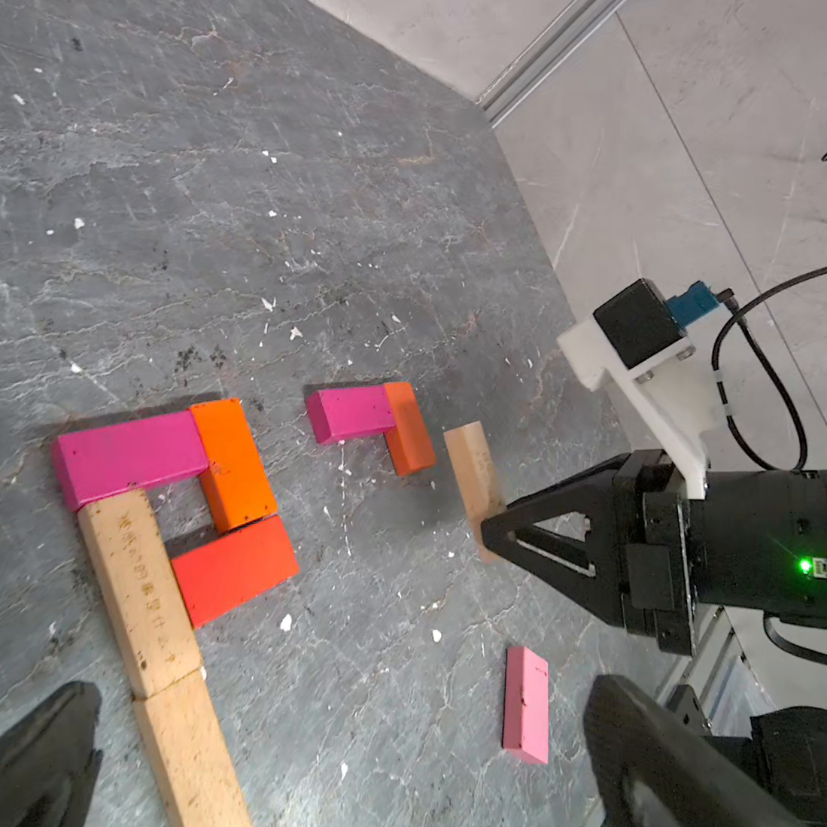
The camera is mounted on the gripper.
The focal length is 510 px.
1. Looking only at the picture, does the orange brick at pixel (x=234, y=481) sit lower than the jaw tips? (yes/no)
No.
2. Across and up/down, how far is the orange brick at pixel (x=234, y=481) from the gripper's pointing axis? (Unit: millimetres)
Shift 53 mm to the left and 41 mm down.
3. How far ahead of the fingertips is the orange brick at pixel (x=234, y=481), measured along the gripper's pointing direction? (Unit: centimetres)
That'd be 14.4 cm.
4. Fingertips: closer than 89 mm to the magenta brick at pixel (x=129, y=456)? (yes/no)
No.
